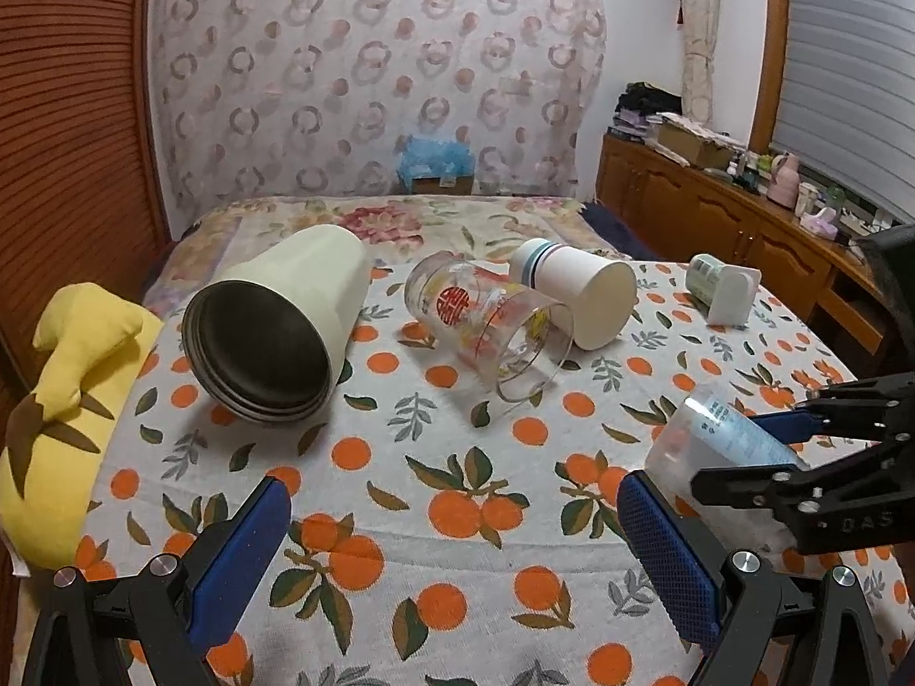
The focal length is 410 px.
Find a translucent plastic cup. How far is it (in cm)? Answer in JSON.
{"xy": [505, 329], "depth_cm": 21.3}
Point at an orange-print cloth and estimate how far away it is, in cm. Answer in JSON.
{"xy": [453, 607], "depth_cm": 14.9}
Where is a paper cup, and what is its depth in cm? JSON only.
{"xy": [596, 287], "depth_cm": 25.9}
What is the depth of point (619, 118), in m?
1.88
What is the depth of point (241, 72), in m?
1.37
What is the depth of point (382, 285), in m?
0.35
